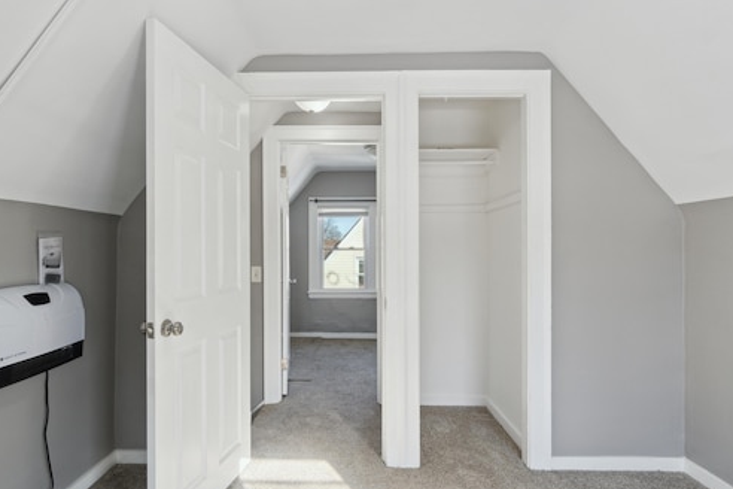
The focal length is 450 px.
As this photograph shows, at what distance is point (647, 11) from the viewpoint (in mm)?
1759

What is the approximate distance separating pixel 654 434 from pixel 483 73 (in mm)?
2064

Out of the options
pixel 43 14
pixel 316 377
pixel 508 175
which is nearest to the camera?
pixel 43 14

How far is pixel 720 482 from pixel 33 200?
3.22 m

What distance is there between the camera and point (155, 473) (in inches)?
60.1

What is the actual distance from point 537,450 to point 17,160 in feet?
8.57

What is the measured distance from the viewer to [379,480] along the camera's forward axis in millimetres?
2152

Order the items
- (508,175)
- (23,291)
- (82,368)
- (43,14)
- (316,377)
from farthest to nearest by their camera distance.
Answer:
1. (316,377)
2. (508,175)
3. (82,368)
4. (23,291)
5. (43,14)

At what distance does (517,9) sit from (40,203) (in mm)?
2210

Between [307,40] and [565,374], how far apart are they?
2177 mm

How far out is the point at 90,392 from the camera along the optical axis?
80.7 inches

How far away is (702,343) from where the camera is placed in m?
2.22

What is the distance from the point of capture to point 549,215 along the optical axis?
235 cm

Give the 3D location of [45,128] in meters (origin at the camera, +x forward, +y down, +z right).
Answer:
(1.53, -0.40, -1.12)

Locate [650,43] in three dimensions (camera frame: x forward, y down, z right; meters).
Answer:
(1.85, -0.80, 1.13)

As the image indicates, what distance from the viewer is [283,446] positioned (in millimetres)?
2521

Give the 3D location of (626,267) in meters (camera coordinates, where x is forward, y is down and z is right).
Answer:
(2.34, 0.12, 1.33)

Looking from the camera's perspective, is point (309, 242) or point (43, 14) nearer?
point (43, 14)

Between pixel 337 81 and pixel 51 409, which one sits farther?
pixel 337 81

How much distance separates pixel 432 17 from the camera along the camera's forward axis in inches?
84.1

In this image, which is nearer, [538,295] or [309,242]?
[538,295]

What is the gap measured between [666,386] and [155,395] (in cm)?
243

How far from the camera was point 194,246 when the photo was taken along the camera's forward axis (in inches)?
70.7
